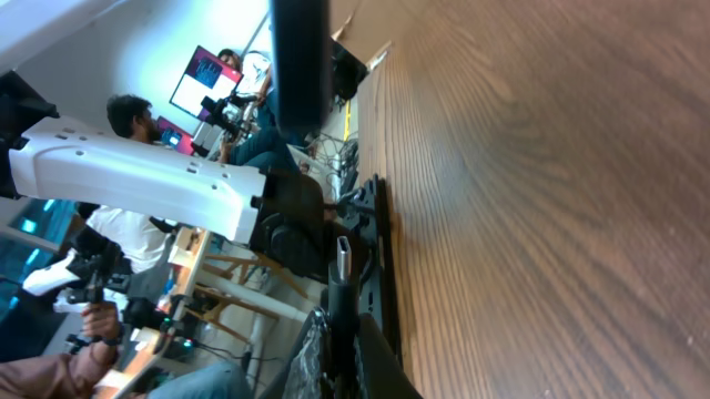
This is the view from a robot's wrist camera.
Estimate how far from the lens the spot at pixel 120,30 is. I need it in cm. Digits only. 303.1
From where this photo was taken, how far away is the spot at pixel 115,87 in cm? Digits only. 315.1
What is the depth separation between the spot at pixel 678,372 and the spot at pixel 421,82, the farther of the two in cm? Digits only. 40.5
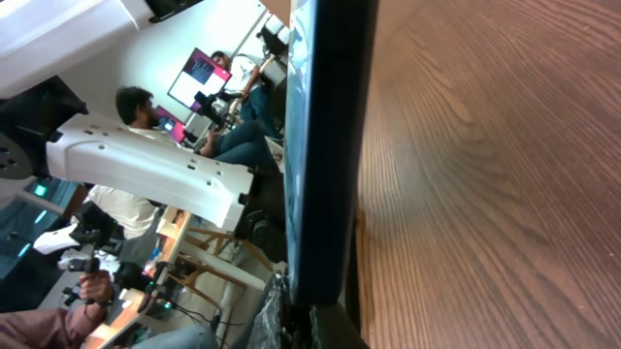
Estimate how far from the lens the spot at pixel 361,305 is. I need it in cm. Digits only. 36.2
From where this photo was taken, how far away is the spot at pixel 572,43 in cm? Digits only. 34.0
What is the depth separation between the spot at pixel 49,164 and the spot at pixel 493,28, the farther of the two in cm? Digits only. 15.9
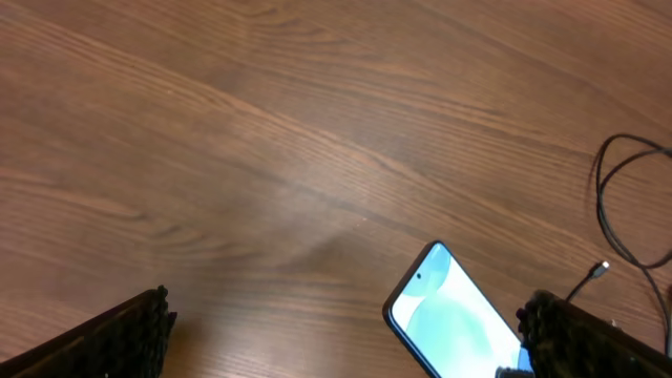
Estimate how far from the lens the spot at pixel 570,35 is. I need it in cm. Digits only. 49.5
From where this photo was taken, how far away is the spot at pixel 567,74 in cm? Digits only. 49.2
What is the depth separation between the spot at pixel 573,349 and the spot at pixel 558,30, the farther of the two in cm? Digits only. 41.7
